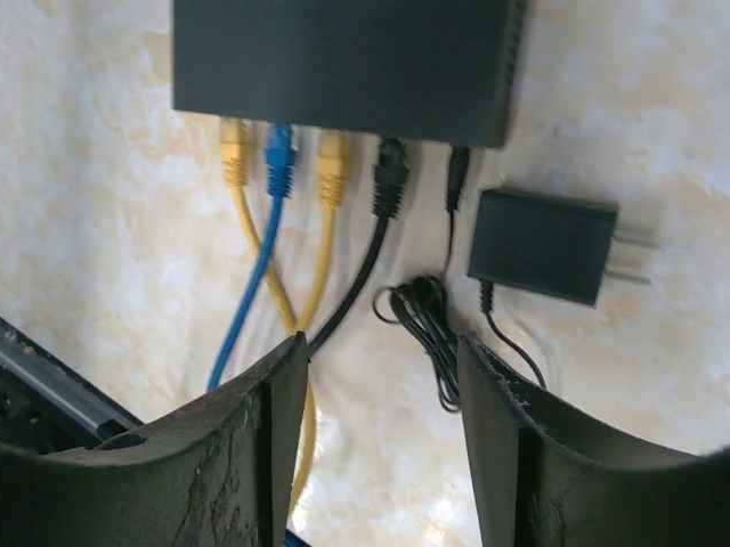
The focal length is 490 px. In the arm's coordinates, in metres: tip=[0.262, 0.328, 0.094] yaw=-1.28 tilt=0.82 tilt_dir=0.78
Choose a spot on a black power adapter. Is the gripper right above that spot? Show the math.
Black power adapter: at (544, 234)
Where the gripper would land: (465, 296)
Gap right in the picture ≈ 0.038 m
Gap up in the picture ≈ 0.032 m
Picture right, in the arm's axes = (cos(yaw), sin(yaw)) = (cos(-1.28), sin(-1.28)) = (0.287, -0.958)
Picture up, in the arm's axes = (-sin(yaw), cos(yaw)) = (0.958, 0.287)
Move = gap right * picture right + gap up * picture up = 0.038 * (0.287, -0.958) + 0.032 * (0.958, 0.287) = (0.042, -0.027) m
New position = tip + move = (0.262, 0.328) + (0.042, -0.027) = (0.304, 0.301) m
Length of the move = sqrt(0.042^2 + (-0.027)^2) = 0.050 m
Lined up (within 0.02 m)? 0.050 >= 0.02, so no
